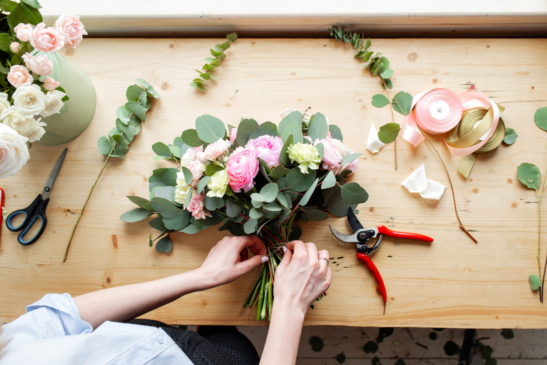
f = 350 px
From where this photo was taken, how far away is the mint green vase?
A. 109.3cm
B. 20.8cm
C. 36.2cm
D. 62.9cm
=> D.
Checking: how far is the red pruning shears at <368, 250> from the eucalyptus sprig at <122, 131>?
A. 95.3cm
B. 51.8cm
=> B.
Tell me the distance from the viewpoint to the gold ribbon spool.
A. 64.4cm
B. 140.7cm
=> A.
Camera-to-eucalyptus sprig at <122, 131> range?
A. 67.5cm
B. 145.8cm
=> A.
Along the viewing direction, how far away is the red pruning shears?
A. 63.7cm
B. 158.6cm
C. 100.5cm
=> A.
